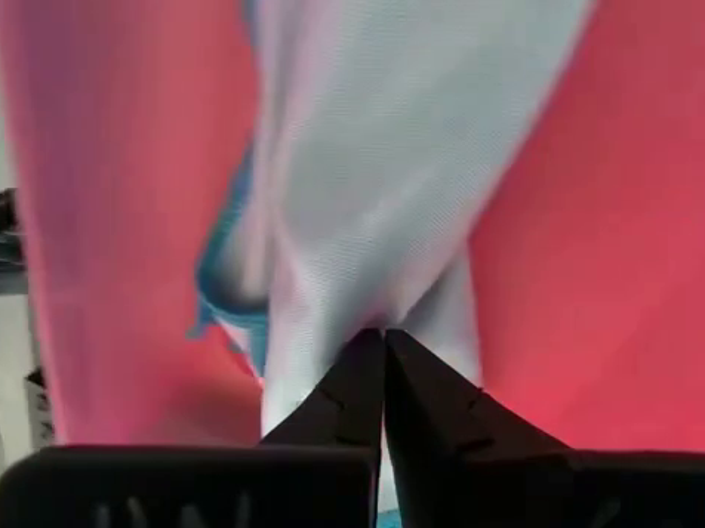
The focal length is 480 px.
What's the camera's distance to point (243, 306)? 0.137 m.
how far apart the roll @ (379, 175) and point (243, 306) 0.056 m.
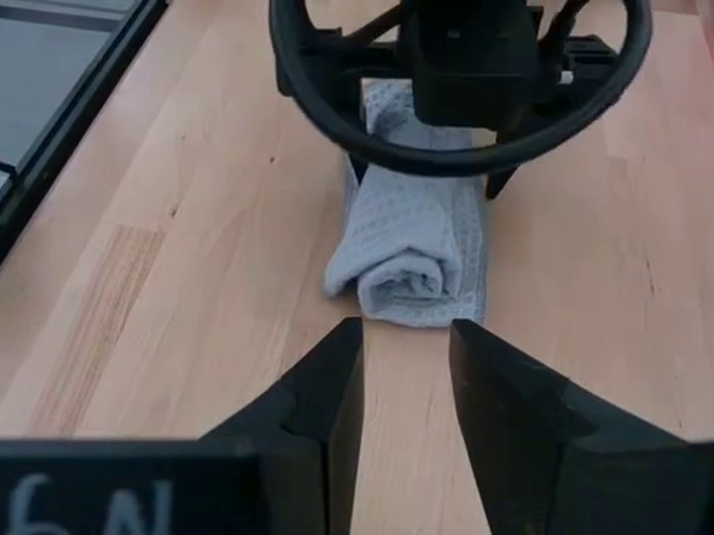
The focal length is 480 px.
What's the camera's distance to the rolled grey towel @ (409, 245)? 0.259 m.
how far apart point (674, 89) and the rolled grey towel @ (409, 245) 0.285 m.
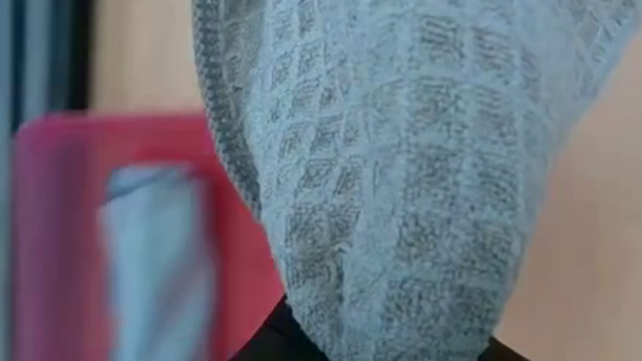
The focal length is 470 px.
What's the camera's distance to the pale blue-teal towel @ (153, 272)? 0.246 m.
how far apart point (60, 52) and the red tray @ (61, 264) 0.139 m.
